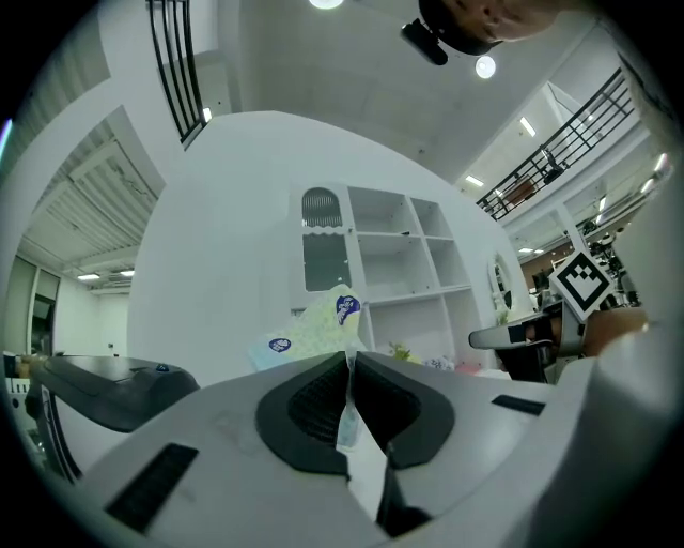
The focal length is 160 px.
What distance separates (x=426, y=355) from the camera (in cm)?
86.1

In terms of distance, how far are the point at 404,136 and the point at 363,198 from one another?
4725 millimetres

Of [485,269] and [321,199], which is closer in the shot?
[321,199]

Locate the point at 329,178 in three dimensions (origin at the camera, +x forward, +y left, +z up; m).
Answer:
(1.152, 0.114, 0.741)

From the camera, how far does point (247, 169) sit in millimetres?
1003

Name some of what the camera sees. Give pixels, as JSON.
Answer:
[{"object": "pack", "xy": [305, 334]}]

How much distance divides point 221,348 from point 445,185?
8.267 feet

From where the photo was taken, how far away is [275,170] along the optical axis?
1.05m

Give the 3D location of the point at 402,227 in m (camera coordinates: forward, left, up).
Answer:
(0.976, -0.370, 0.291)

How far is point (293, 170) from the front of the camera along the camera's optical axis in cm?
109.5

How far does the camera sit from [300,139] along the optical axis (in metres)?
1.28

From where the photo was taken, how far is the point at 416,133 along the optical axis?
356.5 cm

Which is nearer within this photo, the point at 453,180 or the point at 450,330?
the point at 450,330

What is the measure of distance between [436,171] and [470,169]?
1.38m

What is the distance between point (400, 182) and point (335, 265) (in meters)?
1.25

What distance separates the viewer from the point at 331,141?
54.15 inches

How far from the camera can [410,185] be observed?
1404 millimetres

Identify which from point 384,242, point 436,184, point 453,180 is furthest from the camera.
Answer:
point 453,180
